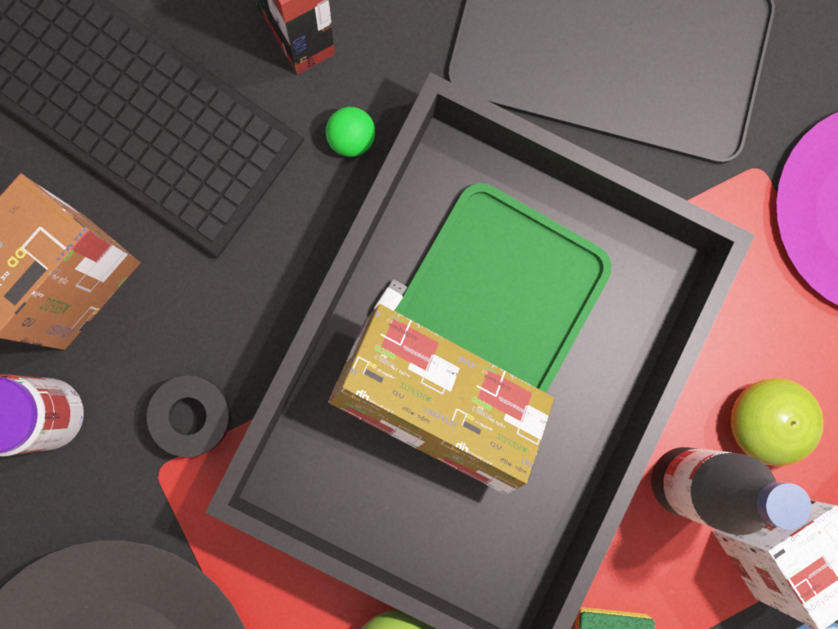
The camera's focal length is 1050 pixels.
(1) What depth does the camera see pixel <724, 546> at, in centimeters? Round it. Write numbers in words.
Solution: Ninety-one centimetres
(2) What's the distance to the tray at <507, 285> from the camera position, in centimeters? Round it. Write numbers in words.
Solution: Ninety-two centimetres
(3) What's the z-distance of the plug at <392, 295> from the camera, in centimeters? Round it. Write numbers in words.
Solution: Ninety centimetres
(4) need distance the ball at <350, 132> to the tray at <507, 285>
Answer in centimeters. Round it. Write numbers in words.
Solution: Nineteen centimetres
